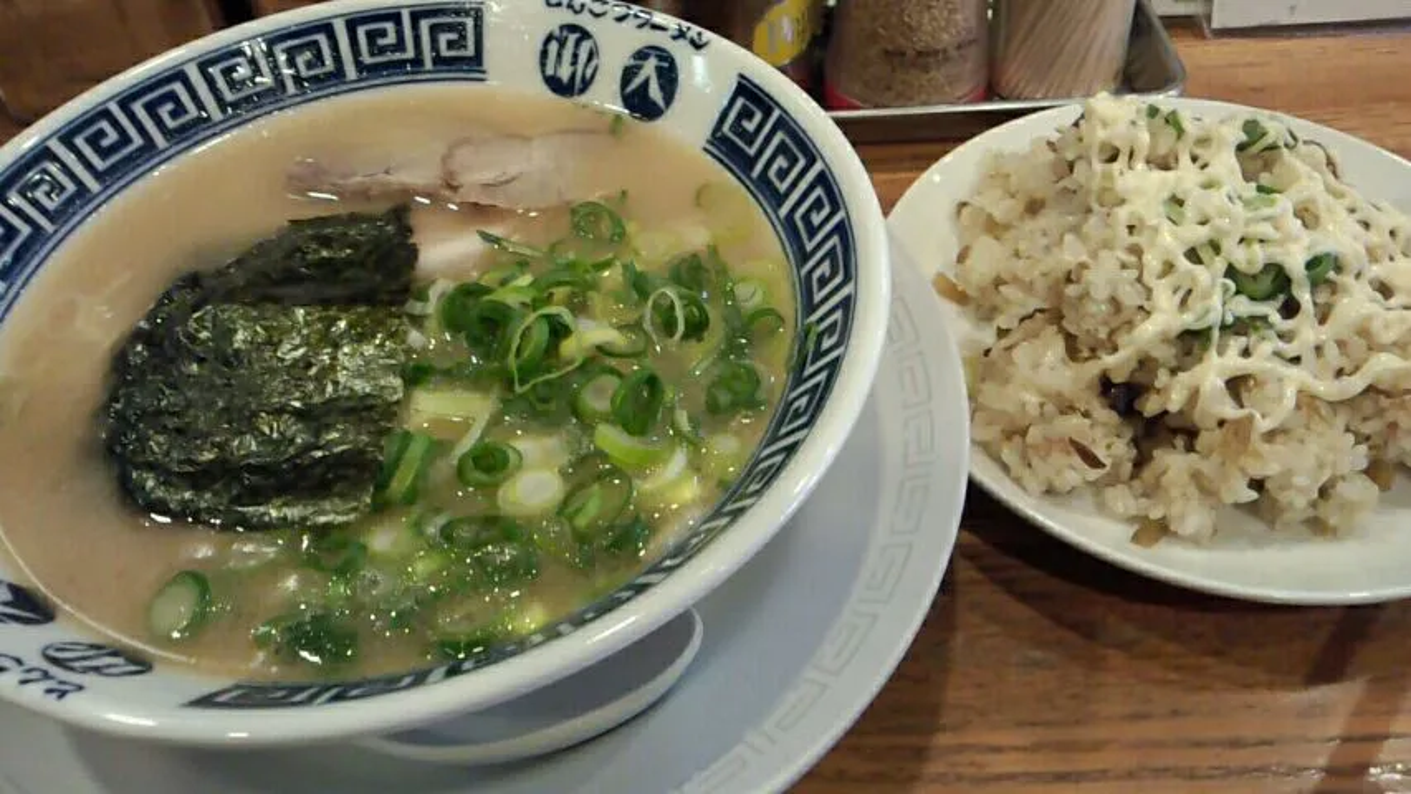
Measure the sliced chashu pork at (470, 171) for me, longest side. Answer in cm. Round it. 8 centimetres
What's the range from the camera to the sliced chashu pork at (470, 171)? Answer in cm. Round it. 39 centimetres
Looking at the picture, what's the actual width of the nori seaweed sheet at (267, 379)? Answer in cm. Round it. 6 centimetres
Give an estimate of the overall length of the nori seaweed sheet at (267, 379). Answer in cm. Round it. 9 centimetres
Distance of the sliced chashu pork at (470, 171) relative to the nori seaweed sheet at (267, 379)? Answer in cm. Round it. 8 centimetres
